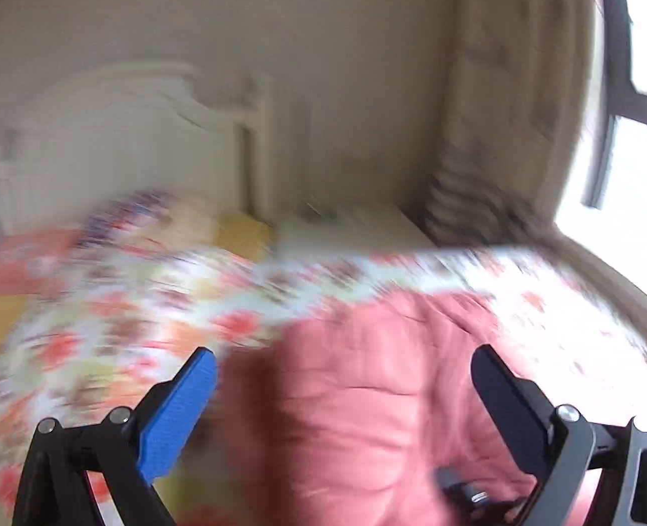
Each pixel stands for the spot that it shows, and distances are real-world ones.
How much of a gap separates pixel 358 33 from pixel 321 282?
40.11 inches

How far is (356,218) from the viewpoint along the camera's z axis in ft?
3.894

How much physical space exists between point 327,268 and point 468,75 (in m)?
0.868

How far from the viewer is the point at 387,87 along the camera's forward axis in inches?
42.92

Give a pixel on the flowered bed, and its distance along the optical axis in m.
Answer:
[95,334], 0.343 m

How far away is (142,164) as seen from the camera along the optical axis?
1054 mm

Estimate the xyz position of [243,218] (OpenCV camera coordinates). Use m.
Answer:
(-0.312, -0.172, 1.176)

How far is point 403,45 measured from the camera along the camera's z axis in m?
0.998

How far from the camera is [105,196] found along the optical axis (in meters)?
1.070

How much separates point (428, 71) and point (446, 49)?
0.138m

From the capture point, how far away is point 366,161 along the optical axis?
123.0 centimetres

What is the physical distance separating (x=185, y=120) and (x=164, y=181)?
0.256 metres

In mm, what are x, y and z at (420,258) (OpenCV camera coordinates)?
(204, -9, 635)

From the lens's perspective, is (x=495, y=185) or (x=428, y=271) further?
(x=495, y=185)

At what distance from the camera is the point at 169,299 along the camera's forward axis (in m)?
0.447

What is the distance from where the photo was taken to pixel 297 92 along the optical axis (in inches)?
41.66

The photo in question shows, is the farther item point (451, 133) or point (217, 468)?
point (451, 133)

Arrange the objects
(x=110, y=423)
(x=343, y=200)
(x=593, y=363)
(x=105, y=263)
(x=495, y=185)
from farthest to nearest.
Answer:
(x=343, y=200) > (x=495, y=185) > (x=105, y=263) > (x=593, y=363) > (x=110, y=423)
